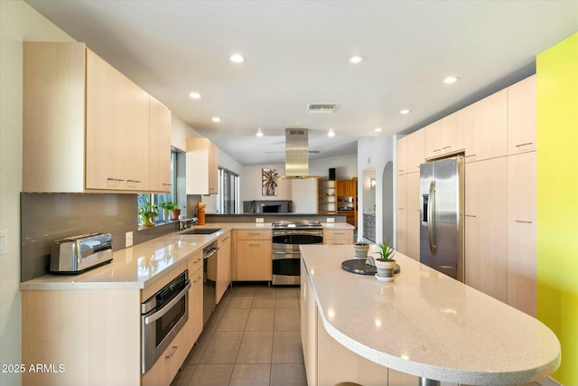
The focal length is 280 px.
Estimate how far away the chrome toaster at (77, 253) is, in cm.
161.1
